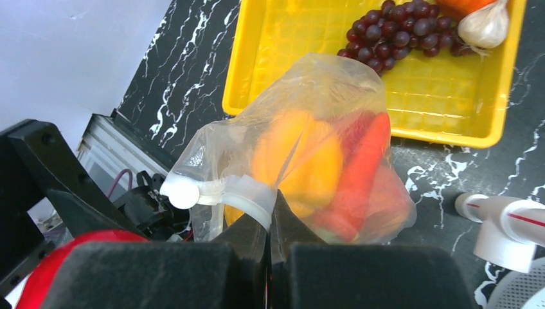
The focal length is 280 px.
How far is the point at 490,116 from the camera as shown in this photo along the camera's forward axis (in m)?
0.326

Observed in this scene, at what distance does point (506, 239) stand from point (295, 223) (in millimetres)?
230

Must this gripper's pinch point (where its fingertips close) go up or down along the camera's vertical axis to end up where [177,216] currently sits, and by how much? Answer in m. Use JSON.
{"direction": "down", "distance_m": 0.078}

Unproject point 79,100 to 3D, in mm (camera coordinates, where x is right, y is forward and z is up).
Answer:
(-412, 586, 122)

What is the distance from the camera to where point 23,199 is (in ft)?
0.564

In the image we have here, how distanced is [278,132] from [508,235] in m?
0.207

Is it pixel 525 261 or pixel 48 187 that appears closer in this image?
pixel 48 187

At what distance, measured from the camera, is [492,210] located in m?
0.241

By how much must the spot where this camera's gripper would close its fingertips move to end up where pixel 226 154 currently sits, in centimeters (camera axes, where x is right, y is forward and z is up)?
(-2.2, -0.3, 2.1)

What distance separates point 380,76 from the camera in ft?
1.346

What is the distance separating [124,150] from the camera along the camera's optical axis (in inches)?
23.65

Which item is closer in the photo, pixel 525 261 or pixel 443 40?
pixel 525 261

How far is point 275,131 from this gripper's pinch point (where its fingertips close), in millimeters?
35

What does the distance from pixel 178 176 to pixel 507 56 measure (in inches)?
15.10

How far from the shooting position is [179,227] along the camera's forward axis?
472mm

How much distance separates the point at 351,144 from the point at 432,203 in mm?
269

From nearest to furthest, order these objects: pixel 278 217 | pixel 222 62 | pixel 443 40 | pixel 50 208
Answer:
1. pixel 278 217
2. pixel 443 40
3. pixel 222 62
4. pixel 50 208

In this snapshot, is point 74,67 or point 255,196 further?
point 74,67

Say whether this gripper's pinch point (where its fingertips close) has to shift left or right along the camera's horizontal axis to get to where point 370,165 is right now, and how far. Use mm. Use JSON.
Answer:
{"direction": "right", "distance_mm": 71}

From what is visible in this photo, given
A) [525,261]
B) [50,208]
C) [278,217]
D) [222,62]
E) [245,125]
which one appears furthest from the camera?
[50,208]

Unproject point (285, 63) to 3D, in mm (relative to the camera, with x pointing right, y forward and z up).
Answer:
(22, 478, 161)

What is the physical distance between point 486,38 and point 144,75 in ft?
1.935

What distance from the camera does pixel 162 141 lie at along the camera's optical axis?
56.2cm

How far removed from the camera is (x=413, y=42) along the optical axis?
0.376m

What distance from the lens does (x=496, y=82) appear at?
1.073 ft

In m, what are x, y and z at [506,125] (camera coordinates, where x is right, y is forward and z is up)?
(0.309, 0.364, 0.042)

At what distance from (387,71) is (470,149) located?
6.26 inches
